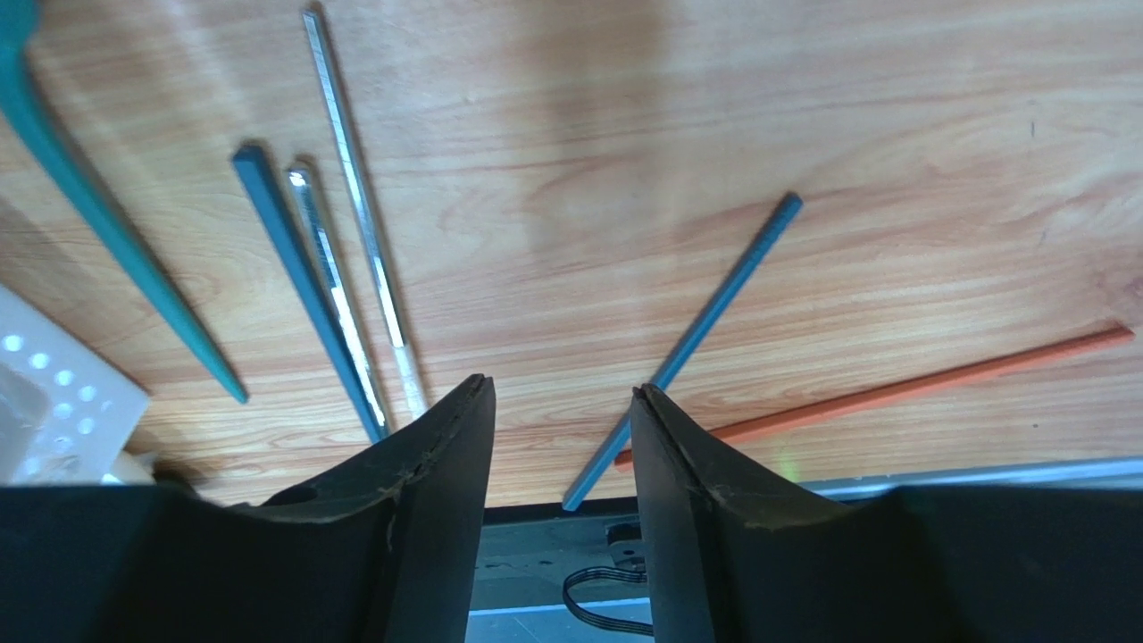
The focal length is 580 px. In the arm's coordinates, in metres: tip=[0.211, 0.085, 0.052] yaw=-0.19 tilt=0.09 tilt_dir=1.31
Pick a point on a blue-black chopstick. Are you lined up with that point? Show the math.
Blue-black chopstick: at (771, 230)
Spot straight below the gripper: (561, 278)
Offset right in the picture ≈ 0.060 m
Offset up in the picture ≈ 0.019 m
Picture right, in the arm's axes = (cos(yaw), sin(yaw)) = (cos(-0.19), sin(-0.19)) = (0.982, -0.189)
Picture up, in the arm's axes = (-sin(yaw), cos(yaw)) = (0.189, 0.982)
Move = offset right × picture right + offset up × picture up = 0.060 × (0.982, -0.189) + 0.019 × (0.189, 0.982) = (0.063, 0.007) m
Goal = tip + move = (0.211, 0.085) + (0.063, 0.007) = (0.274, 0.092) m
Distance to move = √(0.063² + 0.007²) = 0.063 m
Lined up (within 0.02 m)? 0.063 ≥ 0.02, so no
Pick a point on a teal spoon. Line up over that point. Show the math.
Teal spoon: at (112, 237)
Spot straight below the gripper: (561, 278)
Offset right in the picture ≈ -0.126 m
Offset up in the picture ≈ 0.023 m
Picture right, in the arm's axes = (cos(yaw), sin(yaw)) = (cos(-0.19), sin(-0.19)) = (0.982, -0.189)
Picture up, in the arm's axes = (-sin(yaw), cos(yaw)) = (0.189, 0.982)
Move = offset right × picture right + offset up × picture up = -0.126 × (0.982, -0.189) + 0.023 × (0.189, 0.982) = (-0.119, 0.046) m
Goal = tip + move = (0.211, 0.085) + (-0.119, 0.046) = (0.092, 0.131) m
Distance to move = √((-0.119)² + 0.046²) = 0.128 m
Lined up before the move (within 0.02 m)? 0.128 ≥ 0.02, so no
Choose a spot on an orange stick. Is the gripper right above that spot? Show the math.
Orange stick: at (875, 398)
Spot straight below the gripper: (561, 278)
Offset right in the picture ≈ 0.118 m
Offset up in the picture ≈ -0.060 m
Picture right, in the arm's axes = (cos(yaw), sin(yaw)) = (cos(-0.19), sin(-0.19)) = (0.982, -0.189)
Picture up, in the arm's axes = (-sin(yaw), cos(yaw)) = (0.189, 0.982)
Move = offset right × picture right + offset up × picture up = 0.118 × (0.982, -0.189) + (-0.060) × (0.189, 0.982) = (0.105, -0.081) m
Goal = tip + move = (0.211, 0.085) + (0.105, -0.081) = (0.316, 0.004) m
Distance to move = √(0.105² + (-0.081)²) = 0.133 m
Lined up (within 0.02 m)? 0.133 ≥ 0.02, so no
